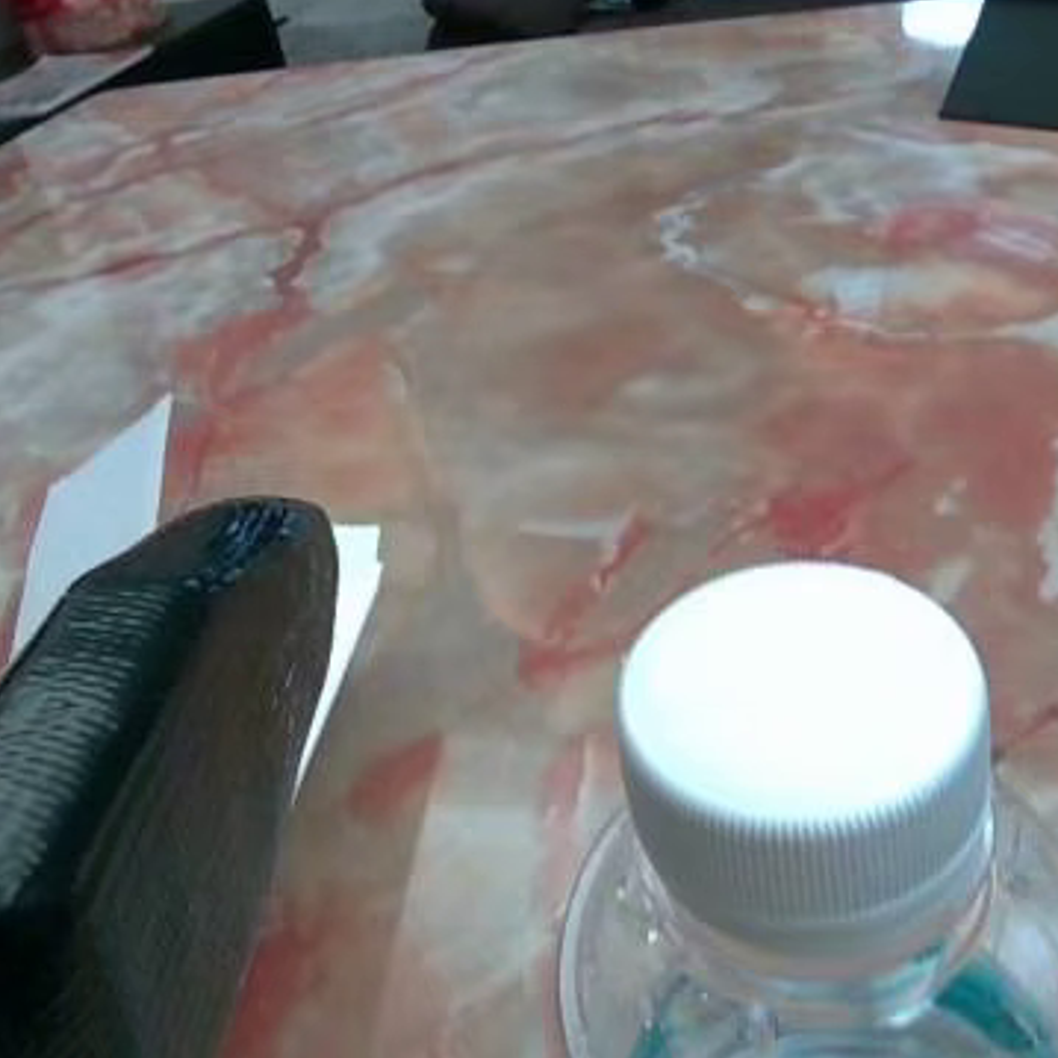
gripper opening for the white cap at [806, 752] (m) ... 0.026
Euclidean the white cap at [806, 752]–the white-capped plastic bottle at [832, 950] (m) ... 0.017
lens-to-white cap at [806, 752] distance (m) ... 0.086
